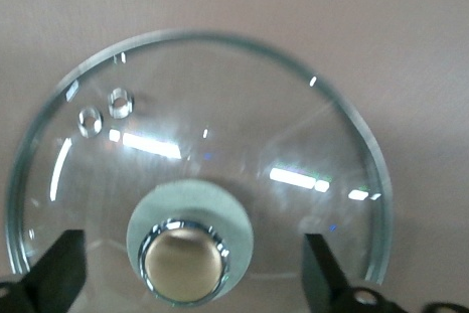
- i wonder if the copper knob at [185, 264] is wider than 7 centimetres
(yes/no)
- No.
